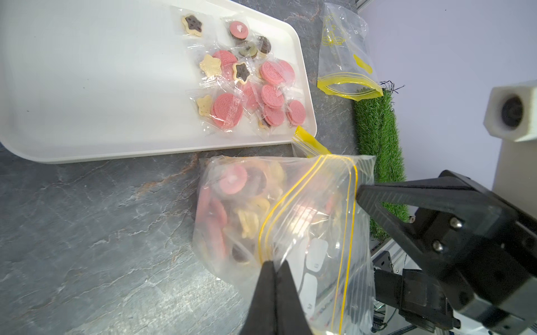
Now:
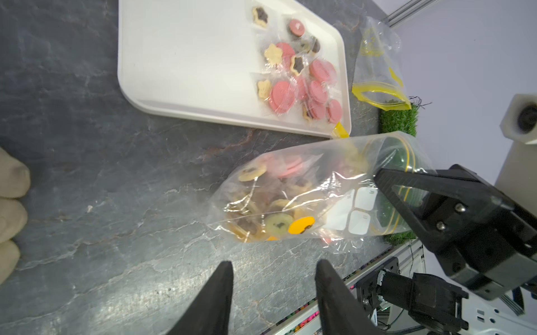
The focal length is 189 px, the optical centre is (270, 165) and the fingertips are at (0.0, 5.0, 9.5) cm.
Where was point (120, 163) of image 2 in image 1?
[25, 226]
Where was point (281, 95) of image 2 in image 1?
[225, 109]
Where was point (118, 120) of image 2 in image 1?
[16, 178]
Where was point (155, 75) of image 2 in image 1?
[58, 118]
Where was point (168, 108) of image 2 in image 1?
[78, 154]
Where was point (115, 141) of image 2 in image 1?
[15, 203]
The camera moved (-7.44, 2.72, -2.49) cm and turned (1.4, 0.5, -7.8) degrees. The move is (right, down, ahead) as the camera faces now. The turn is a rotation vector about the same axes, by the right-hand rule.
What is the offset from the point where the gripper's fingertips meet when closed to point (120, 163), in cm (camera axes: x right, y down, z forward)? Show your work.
In image 1: (25, 226)
Lens distortion: small
Corrected for the turn = (25, 226) rotated by (-1.4, -0.5, 7.8) degrees = (13, 197)
Disparity in x = 13 - 120 = -107 px
Pixels from centre = 13 - 270 = -257 px
Depth = (focal length * move right - pixels from centre * move ahead) / disparity = (189 * (-7.44) - (-257) * (-2.49)) / (-107) = (-1406.16 - 639.93) / (-107) = -2046.09 / (-107) = 19.1 cm
Right of the camera = (x - centre x) * depth / focal length = (120 - 270) * 19.1 / 189 = -15.2 cm
Down from the camera = (y - centre y) * depth / focal length = (163 - 165) * 19.1 / 189 = -0.2 cm
From the fingertips = (right, down, depth) - fingertips = (-15.2, -0.2, 19.1) - (0.0, 5.0, 9.5) = (-15.2, -5.2, 9.6) cm
Would the fingertips close on that exact spot? no
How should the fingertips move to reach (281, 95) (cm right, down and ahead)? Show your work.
In image 1: (225, 109)
Lens distortion: small
Corrected for the turn = (225, 109) rotated by (-1.4, -0.5, 7.8) degrees = (231, 108)
Disparity in x = 231 - 281 = -50 px
Pixels from centre = 231 - 270 = -39 px
Depth = (focal length * move right - pixels from centre * move ahead) / disparity = (189 * (-7.44) - (-39) * (-2.49)) / (-50) = (-1406.16 - 97.11) / (-50) = -1503.27 / (-50) = 30.1 cm
Right of the camera: about 1.8 cm
Down from the camera: about -10.6 cm
From the fingertips = (right, down, depth) - fingertips = (1.8, -10.6, 30.1) - (0.0, 5.0, 9.5) = (1.8, -15.6, 20.6) cm
Would the fingertips close on that exact spot? no
